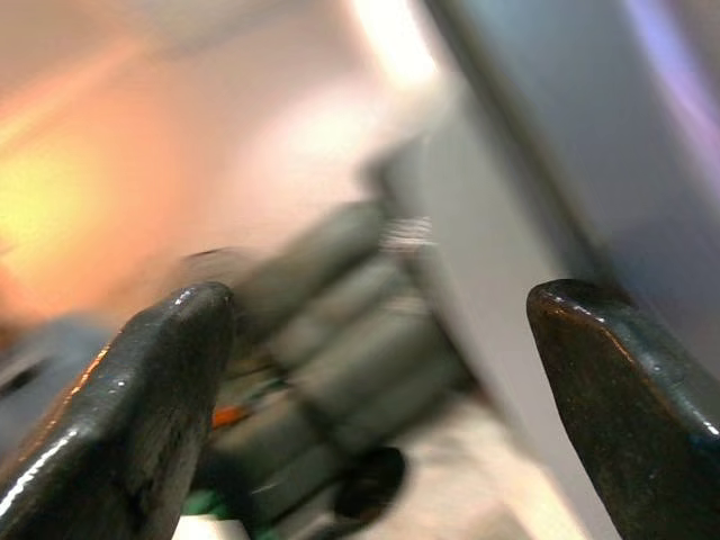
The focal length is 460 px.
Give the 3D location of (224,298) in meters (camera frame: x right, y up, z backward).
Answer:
(-0.028, -0.007, -0.093)

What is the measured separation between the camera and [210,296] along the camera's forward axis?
0.088 m

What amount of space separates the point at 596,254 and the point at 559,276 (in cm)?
1.1

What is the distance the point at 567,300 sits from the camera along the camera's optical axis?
8.1 centimetres

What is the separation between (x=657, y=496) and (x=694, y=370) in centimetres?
1.8

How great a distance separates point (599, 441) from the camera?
2.89 inches

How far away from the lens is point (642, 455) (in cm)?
6.3

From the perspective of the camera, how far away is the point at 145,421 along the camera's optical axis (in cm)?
6.0

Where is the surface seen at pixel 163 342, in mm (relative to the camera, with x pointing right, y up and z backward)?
(-30, -12, -69)

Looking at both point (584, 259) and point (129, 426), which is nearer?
point (129, 426)

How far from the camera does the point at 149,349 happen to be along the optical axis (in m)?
0.067

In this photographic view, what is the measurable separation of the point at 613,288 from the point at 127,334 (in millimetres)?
87

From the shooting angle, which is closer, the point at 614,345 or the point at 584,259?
the point at 614,345

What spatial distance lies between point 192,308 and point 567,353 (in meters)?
0.067

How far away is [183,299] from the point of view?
0.082 meters

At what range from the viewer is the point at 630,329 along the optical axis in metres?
0.067

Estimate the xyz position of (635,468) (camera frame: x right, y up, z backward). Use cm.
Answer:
(3.9, -2.9, -6.5)

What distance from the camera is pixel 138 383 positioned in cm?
6.1

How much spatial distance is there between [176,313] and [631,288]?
0.083 meters

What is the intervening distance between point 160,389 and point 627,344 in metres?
0.066

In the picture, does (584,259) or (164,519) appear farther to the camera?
(584,259)
